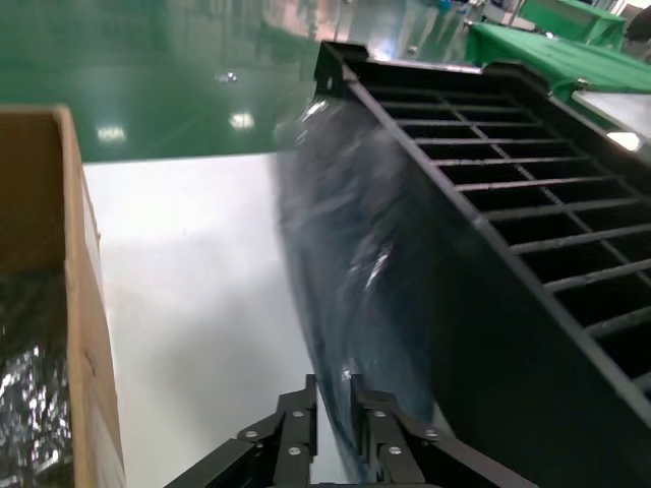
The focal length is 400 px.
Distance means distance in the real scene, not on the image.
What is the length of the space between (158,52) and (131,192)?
254.6cm

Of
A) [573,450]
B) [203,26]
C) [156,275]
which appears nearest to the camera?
[573,450]

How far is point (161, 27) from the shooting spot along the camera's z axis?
2.83 meters

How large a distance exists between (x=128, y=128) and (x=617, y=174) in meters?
1.97

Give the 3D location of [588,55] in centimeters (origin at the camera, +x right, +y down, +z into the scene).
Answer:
(115.0, -80.9, 170.9)

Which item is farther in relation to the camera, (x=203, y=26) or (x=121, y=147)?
(x=203, y=26)

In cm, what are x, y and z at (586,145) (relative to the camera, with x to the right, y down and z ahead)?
(32.8, -12.0, 49.2)

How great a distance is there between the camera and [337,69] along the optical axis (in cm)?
41.9

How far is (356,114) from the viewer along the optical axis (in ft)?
1.24

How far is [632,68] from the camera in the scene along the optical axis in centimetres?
176.7

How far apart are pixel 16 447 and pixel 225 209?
0.28 meters

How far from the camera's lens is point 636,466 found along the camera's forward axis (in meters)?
0.20

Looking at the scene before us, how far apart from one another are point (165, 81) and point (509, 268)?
2472 millimetres

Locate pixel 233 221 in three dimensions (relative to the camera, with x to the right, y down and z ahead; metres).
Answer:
(-0.099, -0.023, 0.441)

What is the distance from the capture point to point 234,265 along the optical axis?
398mm

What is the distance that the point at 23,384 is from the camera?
0.852 ft

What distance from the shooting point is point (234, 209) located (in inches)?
17.91

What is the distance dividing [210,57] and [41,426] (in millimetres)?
2852

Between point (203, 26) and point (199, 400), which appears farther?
point (203, 26)

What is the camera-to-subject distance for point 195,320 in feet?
1.13

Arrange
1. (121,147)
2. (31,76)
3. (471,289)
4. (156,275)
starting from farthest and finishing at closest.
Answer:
(31,76), (121,147), (156,275), (471,289)

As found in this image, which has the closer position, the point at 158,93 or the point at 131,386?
the point at 131,386

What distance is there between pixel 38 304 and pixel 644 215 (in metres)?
0.58
